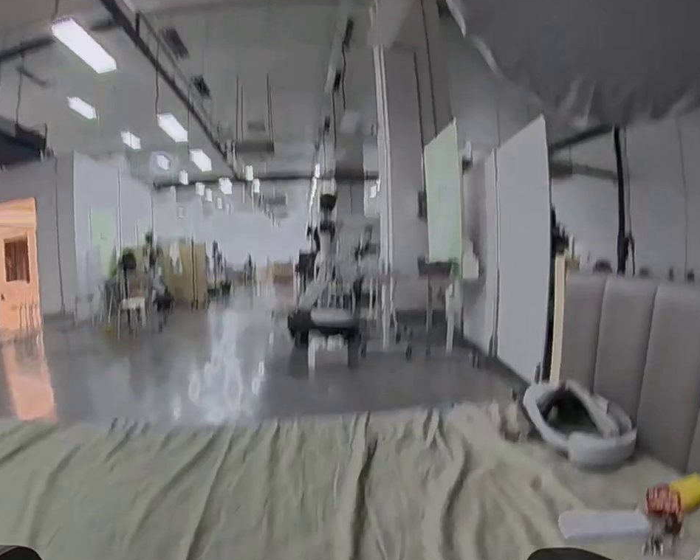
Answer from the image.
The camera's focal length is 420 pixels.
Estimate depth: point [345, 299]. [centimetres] ~479.7cm
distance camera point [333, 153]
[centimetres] ~728.6cm
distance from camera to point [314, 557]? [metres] ~0.450m
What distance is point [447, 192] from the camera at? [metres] ~4.150m
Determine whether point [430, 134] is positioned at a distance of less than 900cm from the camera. yes
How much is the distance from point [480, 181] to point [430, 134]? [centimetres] ~244.1cm
